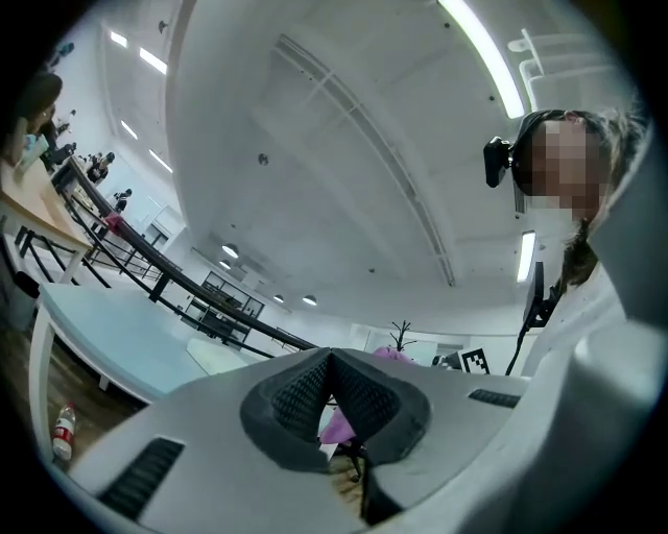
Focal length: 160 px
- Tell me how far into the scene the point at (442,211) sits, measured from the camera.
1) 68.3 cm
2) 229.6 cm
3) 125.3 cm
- 2
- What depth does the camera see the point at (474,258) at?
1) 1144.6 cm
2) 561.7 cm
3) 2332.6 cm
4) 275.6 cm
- 4
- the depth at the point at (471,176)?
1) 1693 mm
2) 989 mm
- 1
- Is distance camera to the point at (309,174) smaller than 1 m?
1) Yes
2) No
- 2
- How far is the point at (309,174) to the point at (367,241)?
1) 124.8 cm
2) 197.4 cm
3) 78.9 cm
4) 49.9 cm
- 2
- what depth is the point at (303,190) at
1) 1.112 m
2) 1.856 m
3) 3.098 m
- 3
